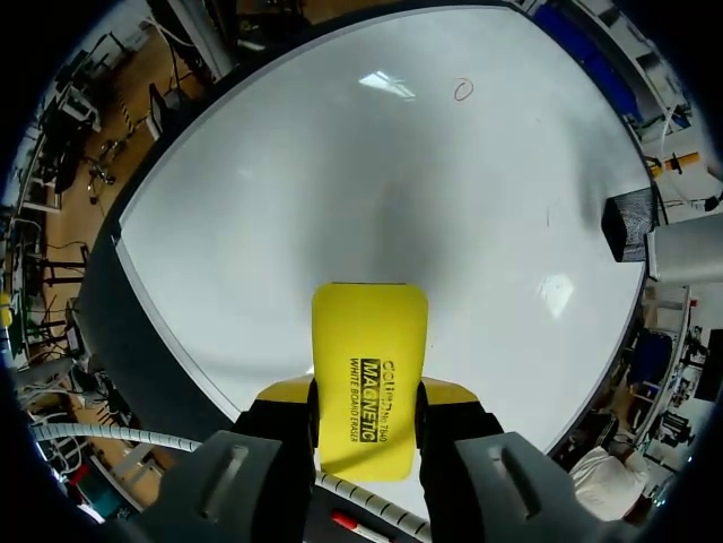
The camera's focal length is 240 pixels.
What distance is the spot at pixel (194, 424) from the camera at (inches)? 6.2 inches
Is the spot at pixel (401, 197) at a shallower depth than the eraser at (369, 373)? No
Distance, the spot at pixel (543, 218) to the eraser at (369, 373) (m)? 0.217 meters
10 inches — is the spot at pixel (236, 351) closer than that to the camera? Yes
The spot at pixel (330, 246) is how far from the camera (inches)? 6.6 inches
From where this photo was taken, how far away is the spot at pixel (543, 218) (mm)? 182 millimeters
